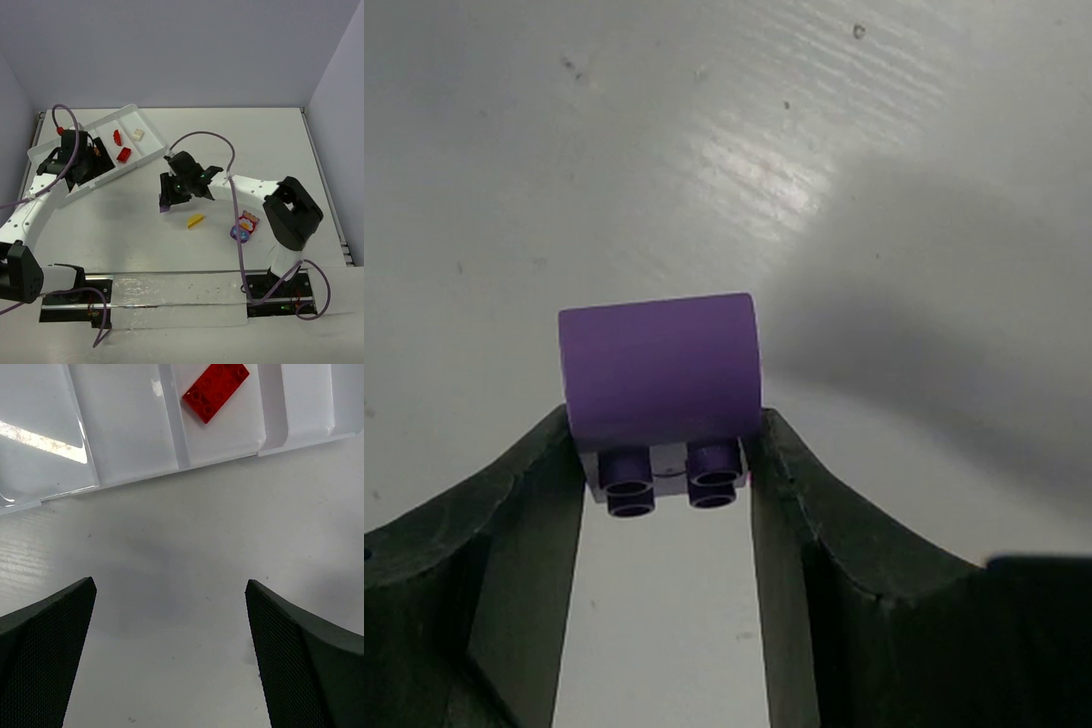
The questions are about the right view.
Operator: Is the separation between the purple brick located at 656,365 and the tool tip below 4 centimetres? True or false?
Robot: true
